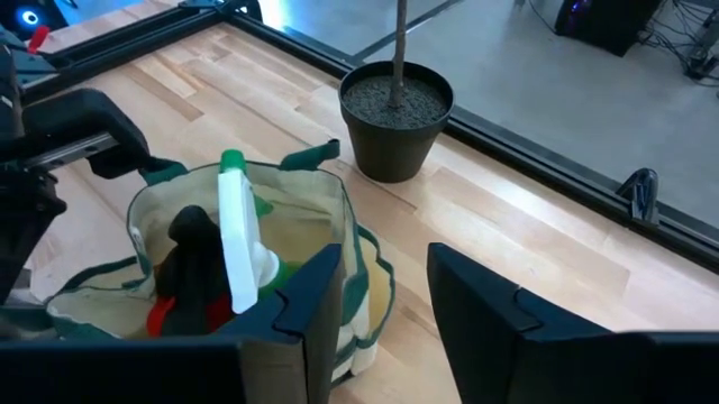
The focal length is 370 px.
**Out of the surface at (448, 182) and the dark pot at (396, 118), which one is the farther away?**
The surface at (448, 182) is further away.

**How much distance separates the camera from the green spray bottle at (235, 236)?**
Roughly 200 mm.

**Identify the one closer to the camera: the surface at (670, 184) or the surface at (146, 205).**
It looks like the surface at (146, 205) is nearer.

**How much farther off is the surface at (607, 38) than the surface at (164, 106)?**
The surface at (607, 38) is 1797 mm farther back.

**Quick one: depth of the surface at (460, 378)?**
85 mm or so.

